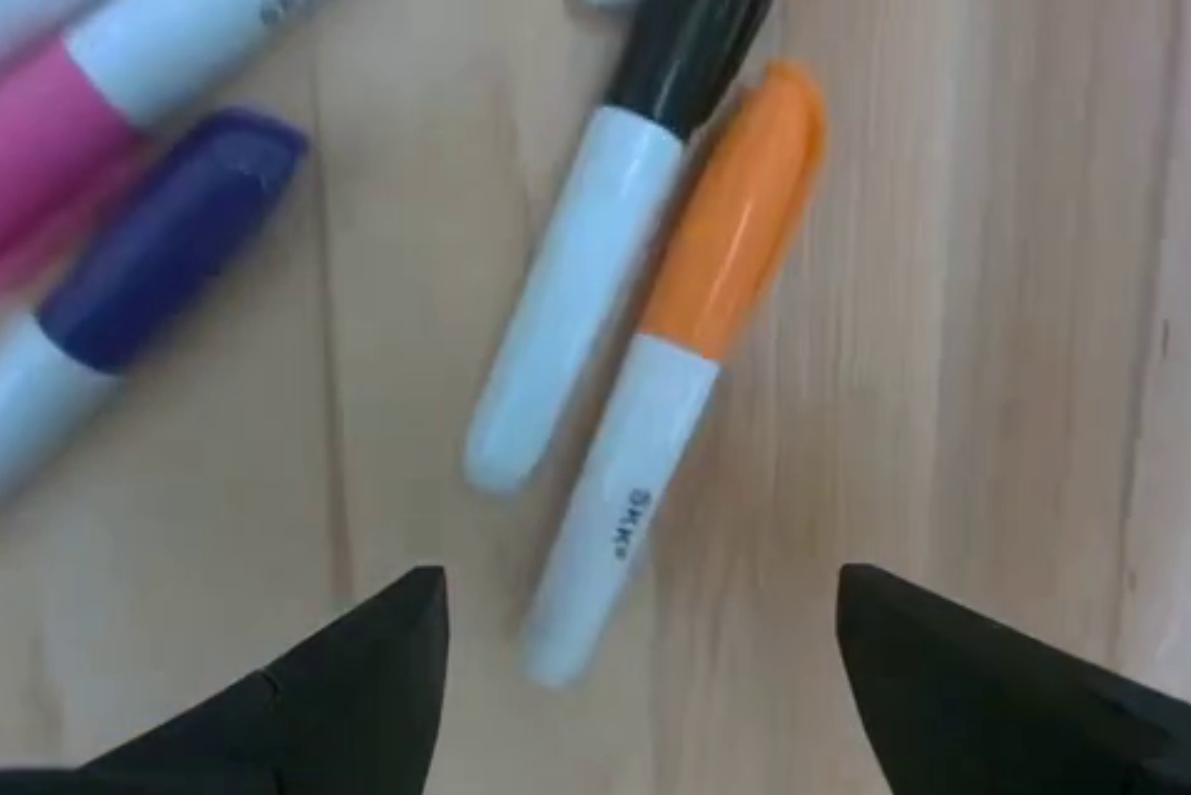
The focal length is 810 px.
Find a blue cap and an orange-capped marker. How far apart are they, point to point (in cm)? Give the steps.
Blue cap: pixel (195, 213), depth ≈ 9.7 cm
Orange-capped marker: pixel (753, 188), depth ≈ 10.2 cm
Gap across the image ≈ 6.9 cm
Depth gap = 10.2 - 9.7 = 0.5 cm
Distance = √(gap across the image² + depth gap²) = √(6.9² + 0.5²) = 6.9 cm
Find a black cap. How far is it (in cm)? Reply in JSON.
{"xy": [659, 73], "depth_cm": 9.8}
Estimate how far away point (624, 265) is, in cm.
10.5
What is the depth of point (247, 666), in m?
0.118
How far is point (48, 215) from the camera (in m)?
0.098
